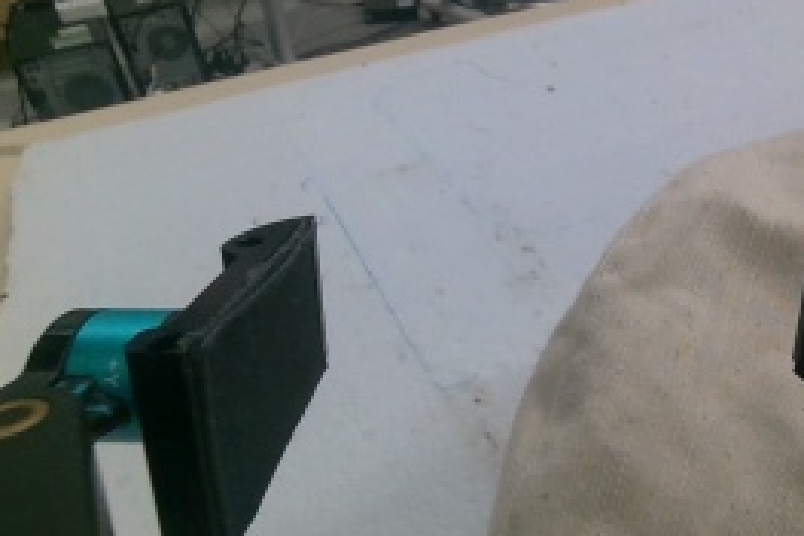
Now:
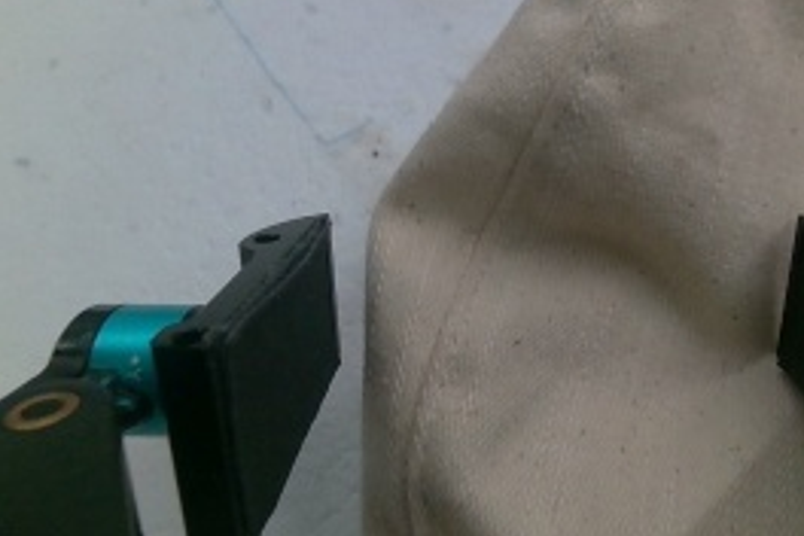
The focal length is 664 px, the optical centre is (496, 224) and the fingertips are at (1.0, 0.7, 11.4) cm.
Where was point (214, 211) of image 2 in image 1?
[355, 432]
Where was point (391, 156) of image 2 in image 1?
[489, 402]
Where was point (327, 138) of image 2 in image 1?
[443, 385]
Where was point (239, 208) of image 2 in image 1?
[372, 431]
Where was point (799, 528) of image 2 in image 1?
out of view
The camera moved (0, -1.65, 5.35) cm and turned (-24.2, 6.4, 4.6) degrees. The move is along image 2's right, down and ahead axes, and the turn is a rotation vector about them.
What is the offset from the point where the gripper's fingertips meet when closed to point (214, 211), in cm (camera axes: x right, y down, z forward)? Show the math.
Match in image 1: (355, 432)
Lens distortion: small
Corrected for the turn = (355, 432) rotated by (24.2, -6.4, -4.6) degrees = (288, 160)
Parallax in x = 288 - 214 = 74 px
Pixels from centre = 288 - 496 = -208 px
Depth = (focal length * move right - pixels from centre * move ahead) / parallax = (664 * 0 - (-208) * 5.35) / 74 = (0 - (-1112.8)) / 74 = 1112.8 / 74 = 15.0 cm
Right of the camera = (x - centre x) * depth / focal length = (214 - 496) * 15.0 / 664 = -6.4 cm
Down from the camera = (y - centre y) * depth / focal length = (211 - 224) * 15.0 / 664 = -0.3 cm
From the fingertips = (right, down, depth) - fingertips = (-6.4, -0.3, 15.0) - (1.0, 0.7, 11.4) = (-7.4, -1.0, 3.6) cm
Between the fingers? no
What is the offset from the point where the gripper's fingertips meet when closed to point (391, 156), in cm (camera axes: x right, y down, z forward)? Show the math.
Match in image 1: (489, 402)
Lens distortion: small
Corrected for the turn = (489, 402) rotated by (24.2, -6.4, -4.6) degrees = (417, 120)
Parallax in y = 120 - 156 = -36 px
Pixels from centre = 120 - 224 = -104 px
Depth = (focal length * move down - pixels from centre * move ahead) / parallax = (664 * (-1.65) - (-104) * 5.35) / (-36) = (-1095.6 - (-556.4)) / (-36) = -539.2 / (-36) = 15.0 cm
Right of the camera = (x - centre x) * depth / focal length = (391 - 496) * 15.0 / 664 = -2.4 cm
Down from the camera = (y - centre y) * depth / focal length = (156 - 224) * 15.0 / 664 = -1.5 cm
From the fingertips = (right, down, depth) - fingertips = (-2.4, -1.5, 15.0) - (1.0, 0.7, 11.4) = (-3.4, -2.2, 3.6) cm
Between the fingers? no
